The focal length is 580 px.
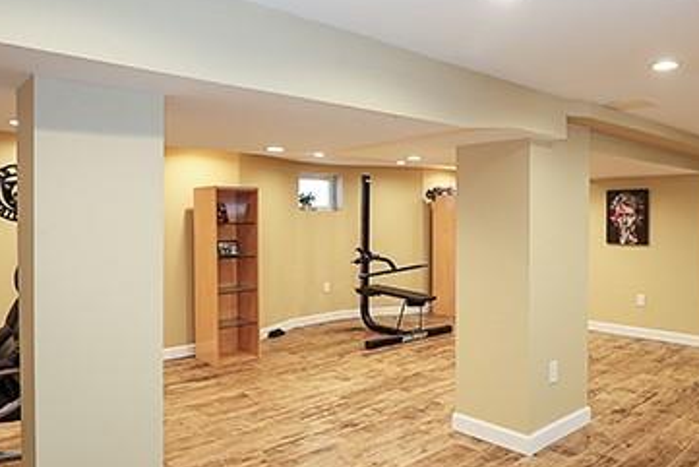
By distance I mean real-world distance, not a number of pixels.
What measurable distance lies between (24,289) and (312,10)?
131 centimetres

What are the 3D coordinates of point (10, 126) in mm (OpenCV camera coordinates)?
(-1677, -528, 3105)

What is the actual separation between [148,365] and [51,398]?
0.30m

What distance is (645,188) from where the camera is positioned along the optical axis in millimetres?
6426

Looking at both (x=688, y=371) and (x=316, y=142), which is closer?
(x=316, y=142)

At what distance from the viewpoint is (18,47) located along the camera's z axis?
1.59 m

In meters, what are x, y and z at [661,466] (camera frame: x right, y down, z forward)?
(1.78, 1.33, 3.13)

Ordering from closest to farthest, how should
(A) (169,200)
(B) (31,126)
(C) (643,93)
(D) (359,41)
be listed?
(B) (31,126) → (D) (359,41) → (C) (643,93) → (A) (169,200)

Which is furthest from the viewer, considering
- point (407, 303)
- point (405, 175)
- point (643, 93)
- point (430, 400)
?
point (405, 175)

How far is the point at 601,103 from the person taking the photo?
3483 mm

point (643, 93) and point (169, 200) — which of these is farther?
point (169, 200)

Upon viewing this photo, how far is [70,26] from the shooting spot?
5.41 ft

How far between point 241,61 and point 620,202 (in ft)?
19.4

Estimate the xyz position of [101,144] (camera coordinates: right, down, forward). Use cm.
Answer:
(-79, -29, 198)

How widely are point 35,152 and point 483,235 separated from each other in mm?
2536

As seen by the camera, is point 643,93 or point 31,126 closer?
point 31,126

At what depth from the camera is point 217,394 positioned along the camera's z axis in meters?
4.69

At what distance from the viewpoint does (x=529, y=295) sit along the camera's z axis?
133 inches

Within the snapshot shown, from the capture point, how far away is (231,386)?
16.1ft

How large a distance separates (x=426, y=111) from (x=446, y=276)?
5659 mm

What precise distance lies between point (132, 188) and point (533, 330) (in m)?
2.40

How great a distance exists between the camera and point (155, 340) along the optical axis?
210 cm

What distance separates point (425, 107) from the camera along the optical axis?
2561 millimetres
